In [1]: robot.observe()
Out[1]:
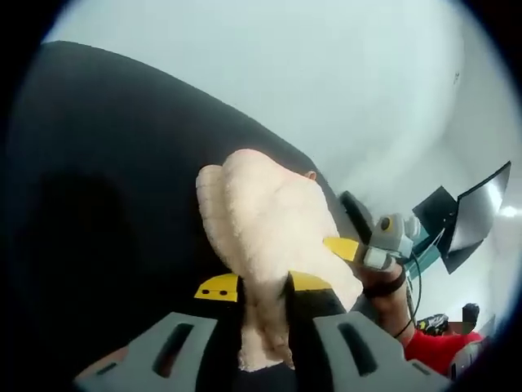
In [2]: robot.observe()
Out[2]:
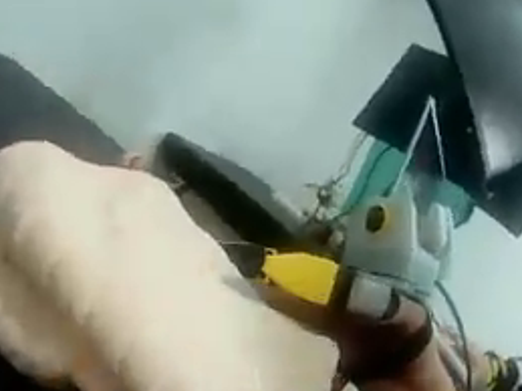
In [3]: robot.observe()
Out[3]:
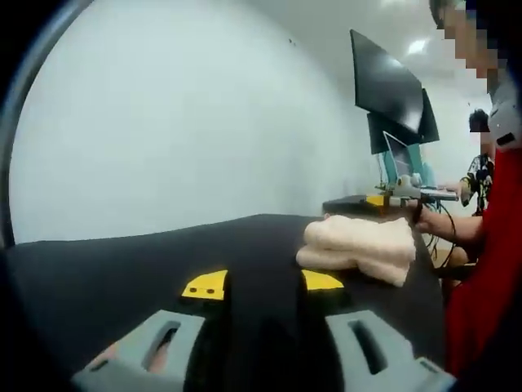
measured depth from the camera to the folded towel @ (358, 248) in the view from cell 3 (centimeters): 20
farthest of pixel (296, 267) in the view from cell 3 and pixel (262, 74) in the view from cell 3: pixel (262, 74) in the view from cell 3
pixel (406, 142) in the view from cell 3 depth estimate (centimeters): 71
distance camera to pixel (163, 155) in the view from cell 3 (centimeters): 51
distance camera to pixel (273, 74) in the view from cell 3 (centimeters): 92
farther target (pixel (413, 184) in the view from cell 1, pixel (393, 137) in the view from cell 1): pixel (413, 184) in the view from cell 1
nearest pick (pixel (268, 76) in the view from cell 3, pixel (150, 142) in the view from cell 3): pixel (150, 142) in the view from cell 3
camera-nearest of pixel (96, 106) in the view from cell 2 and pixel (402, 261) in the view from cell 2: pixel (402, 261) in the view from cell 2
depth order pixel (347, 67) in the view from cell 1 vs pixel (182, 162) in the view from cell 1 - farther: pixel (347, 67) in the view from cell 1
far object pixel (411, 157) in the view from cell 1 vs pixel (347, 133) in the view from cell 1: pixel (411, 157) in the view from cell 1
